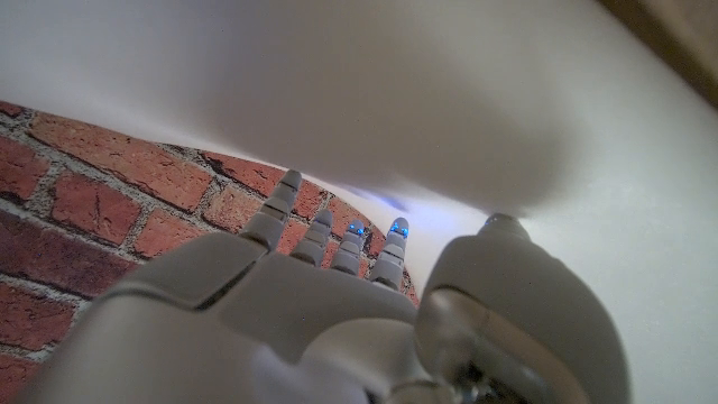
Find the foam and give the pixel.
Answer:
(394,101)

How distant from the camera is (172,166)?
0.338m

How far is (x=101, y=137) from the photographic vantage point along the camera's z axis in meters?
0.308

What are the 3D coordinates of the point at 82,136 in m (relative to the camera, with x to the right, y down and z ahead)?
(-0.341, -0.083, 0.302)

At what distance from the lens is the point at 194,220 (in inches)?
13.84

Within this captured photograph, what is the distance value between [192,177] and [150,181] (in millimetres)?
47

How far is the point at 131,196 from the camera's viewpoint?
0.324 meters

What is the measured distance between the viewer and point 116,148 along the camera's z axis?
12.38 inches

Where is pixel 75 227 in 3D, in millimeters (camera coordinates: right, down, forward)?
(-351, 19, 304)

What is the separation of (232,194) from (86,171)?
16.0cm

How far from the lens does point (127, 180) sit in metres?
0.320

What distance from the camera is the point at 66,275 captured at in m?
0.303

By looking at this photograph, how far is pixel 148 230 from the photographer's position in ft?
1.087

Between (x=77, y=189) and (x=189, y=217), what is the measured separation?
0.384ft

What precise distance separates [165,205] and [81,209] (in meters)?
0.084
